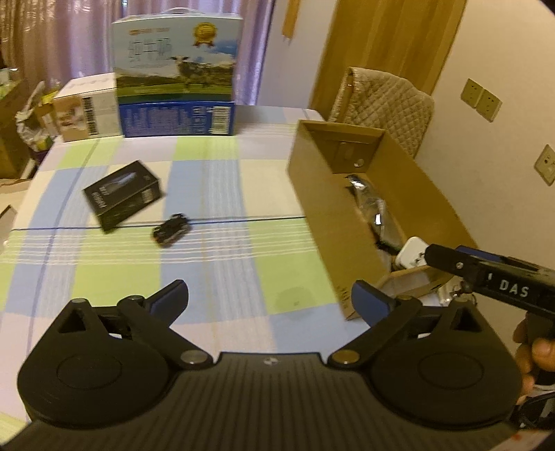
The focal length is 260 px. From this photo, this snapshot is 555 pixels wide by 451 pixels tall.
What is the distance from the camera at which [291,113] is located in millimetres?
765

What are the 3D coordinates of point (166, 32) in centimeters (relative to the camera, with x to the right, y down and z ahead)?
(-20.9, -37.8, 39.1)

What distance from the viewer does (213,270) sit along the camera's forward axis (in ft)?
1.234

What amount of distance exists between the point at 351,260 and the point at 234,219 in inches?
8.45

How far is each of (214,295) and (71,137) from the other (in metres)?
0.559

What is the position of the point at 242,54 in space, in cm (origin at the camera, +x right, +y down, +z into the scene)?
(-15.8, -96.4, 128.7)

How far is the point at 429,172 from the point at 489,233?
366 millimetres

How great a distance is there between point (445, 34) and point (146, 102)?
40.47 inches

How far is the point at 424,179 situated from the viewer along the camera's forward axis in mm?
425

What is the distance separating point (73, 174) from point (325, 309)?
0.573 meters

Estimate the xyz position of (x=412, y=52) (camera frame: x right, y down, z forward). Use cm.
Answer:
(50.0, -58.8, 66.9)

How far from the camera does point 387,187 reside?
53.7cm

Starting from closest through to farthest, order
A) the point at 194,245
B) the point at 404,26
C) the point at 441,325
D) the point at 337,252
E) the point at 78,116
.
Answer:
the point at 441,325 < the point at 337,252 < the point at 194,245 < the point at 78,116 < the point at 404,26

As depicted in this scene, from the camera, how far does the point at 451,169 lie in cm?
78.4

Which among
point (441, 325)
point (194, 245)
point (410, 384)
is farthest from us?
point (194, 245)

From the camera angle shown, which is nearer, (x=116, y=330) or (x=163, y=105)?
(x=116, y=330)

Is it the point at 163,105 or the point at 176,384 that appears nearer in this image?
the point at 176,384

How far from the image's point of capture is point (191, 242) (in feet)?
1.315

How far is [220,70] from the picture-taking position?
487 mm

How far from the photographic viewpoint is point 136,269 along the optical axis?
34.9 centimetres

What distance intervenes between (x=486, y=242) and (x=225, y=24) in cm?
97.8

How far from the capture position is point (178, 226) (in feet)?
1.310

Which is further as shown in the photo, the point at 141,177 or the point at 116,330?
the point at 141,177
